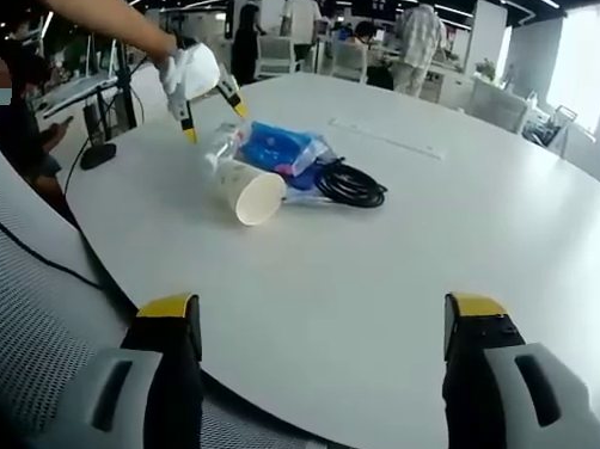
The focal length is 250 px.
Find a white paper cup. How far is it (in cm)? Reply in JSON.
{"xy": [253, 192], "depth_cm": 30.1}
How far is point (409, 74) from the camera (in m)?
2.309
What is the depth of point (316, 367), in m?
0.182
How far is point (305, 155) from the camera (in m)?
0.401
